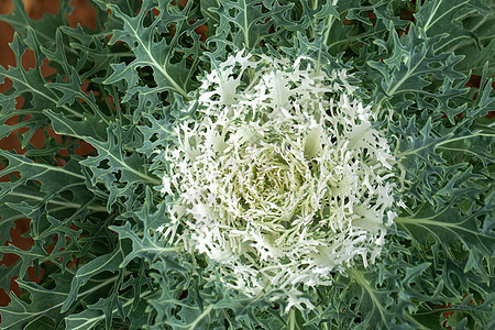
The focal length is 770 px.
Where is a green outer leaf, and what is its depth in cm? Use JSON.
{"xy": [92, 272], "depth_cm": 53.2}
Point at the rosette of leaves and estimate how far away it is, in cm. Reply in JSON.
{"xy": [277, 177], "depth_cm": 54.1}
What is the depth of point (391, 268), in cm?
51.2
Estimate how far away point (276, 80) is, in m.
0.54
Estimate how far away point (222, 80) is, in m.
0.54
